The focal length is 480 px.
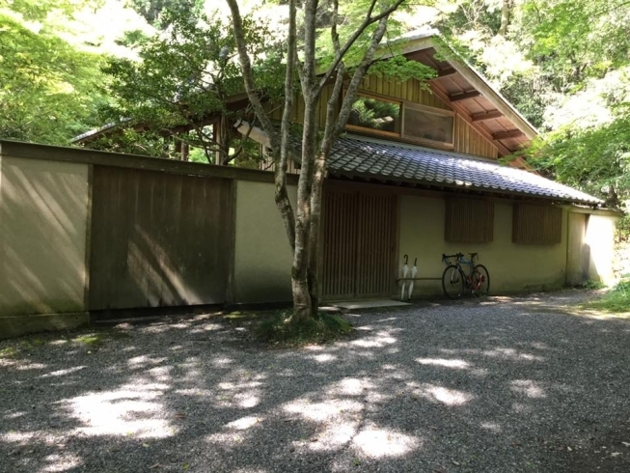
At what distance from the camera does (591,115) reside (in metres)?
11.5

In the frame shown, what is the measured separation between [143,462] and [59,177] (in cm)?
390

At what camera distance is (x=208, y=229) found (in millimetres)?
6695

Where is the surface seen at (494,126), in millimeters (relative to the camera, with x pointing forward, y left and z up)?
(12547, -4654, 2840)

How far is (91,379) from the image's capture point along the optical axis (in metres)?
3.98

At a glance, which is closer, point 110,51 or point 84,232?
point 84,232

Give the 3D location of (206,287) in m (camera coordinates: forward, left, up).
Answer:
(6.68, 1.49, -0.70)

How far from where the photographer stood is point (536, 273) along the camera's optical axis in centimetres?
1156

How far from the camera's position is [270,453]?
8.92 ft

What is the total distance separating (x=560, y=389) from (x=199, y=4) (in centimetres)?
2079

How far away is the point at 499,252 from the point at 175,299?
741 centimetres

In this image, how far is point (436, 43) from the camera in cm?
888

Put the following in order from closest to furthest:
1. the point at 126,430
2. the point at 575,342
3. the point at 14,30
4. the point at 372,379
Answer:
the point at 126,430 → the point at 372,379 → the point at 575,342 → the point at 14,30

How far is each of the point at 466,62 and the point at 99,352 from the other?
8508 mm

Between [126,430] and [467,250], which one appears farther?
[467,250]

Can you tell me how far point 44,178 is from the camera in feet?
17.4

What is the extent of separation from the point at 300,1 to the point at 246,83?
5031 millimetres

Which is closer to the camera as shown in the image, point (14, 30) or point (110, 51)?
point (14, 30)

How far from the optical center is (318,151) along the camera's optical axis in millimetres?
5750

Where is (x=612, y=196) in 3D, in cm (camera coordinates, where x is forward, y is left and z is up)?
(1752, -1076, 145)

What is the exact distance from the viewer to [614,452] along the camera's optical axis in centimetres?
289

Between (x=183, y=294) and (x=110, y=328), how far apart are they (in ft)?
3.52

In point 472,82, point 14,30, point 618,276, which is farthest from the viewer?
point 618,276
